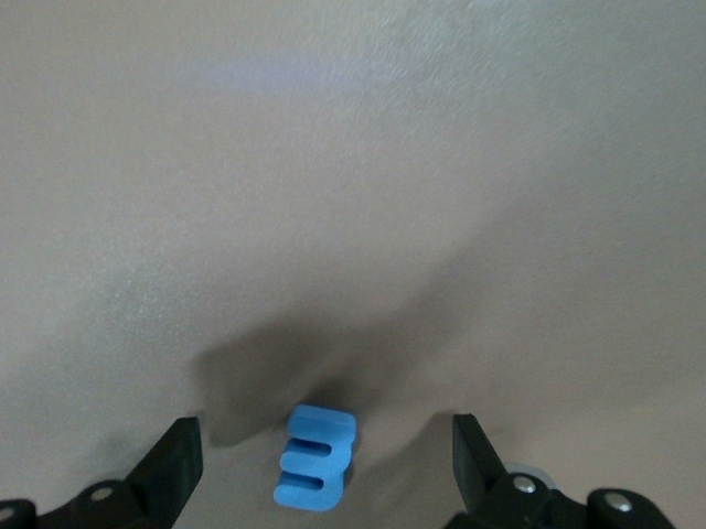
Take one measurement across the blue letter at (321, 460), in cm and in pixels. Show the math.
Real size ≈ 2.4 cm
Endpoints: (282, 452), (348, 466)
Size in the image = √((348 - 282)² + (466 - 452)²) = 67 px
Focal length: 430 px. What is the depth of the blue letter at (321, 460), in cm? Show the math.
Distance = focal length · real size / size in the image = 430 · 2.4 / 67 = 15.4 cm
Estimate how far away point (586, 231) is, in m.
0.145
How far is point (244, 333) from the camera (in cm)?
15.0
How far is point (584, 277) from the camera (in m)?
0.148
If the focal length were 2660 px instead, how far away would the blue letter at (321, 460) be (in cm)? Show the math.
Distance = focal length · real size / size in the image = 2660 · 2.4 / 67 = 95.3 cm
